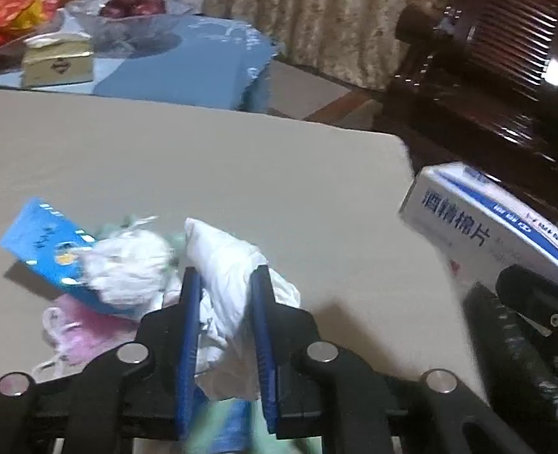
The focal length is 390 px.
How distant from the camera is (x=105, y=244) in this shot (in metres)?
0.24

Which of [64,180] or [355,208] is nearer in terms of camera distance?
[64,180]

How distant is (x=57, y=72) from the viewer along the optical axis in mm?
500

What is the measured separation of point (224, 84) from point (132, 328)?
0.47m

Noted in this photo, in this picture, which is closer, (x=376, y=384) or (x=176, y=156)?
(x=376, y=384)

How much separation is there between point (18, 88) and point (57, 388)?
619 millimetres

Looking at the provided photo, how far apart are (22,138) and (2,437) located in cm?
47.2

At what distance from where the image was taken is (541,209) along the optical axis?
111.3cm

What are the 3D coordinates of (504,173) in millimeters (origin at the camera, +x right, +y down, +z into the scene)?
(770, -154, 1158)

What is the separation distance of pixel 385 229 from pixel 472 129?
967 mm

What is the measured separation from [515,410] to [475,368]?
2.34 inches

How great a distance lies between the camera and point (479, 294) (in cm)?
33.3

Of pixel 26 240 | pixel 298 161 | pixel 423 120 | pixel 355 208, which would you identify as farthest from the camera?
pixel 423 120

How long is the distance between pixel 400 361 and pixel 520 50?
1.70 meters

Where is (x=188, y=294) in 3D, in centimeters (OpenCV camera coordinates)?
(-2.4, 1.8, 10.2)

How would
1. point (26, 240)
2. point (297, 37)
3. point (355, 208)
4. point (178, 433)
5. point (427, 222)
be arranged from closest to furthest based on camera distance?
point (178, 433), point (427, 222), point (26, 240), point (355, 208), point (297, 37)

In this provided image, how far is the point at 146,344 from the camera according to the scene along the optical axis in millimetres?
81

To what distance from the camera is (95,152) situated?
0.41 m

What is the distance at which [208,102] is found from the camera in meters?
0.56

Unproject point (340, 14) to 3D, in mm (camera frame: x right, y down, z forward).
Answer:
(380, -1174, 1949)

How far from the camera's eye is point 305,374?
0.08 metres

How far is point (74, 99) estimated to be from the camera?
1.616 ft

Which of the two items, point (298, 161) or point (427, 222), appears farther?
point (298, 161)
